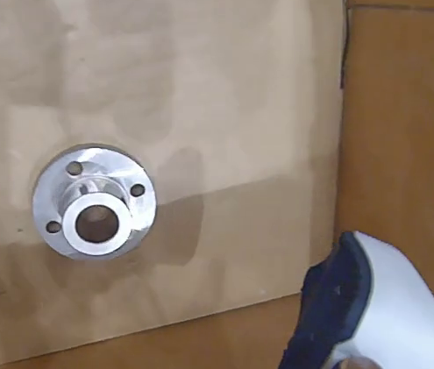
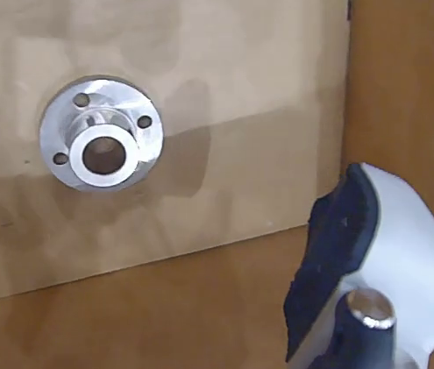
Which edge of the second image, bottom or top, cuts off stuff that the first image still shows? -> top
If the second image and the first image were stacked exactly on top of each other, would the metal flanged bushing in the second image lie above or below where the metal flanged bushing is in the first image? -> above
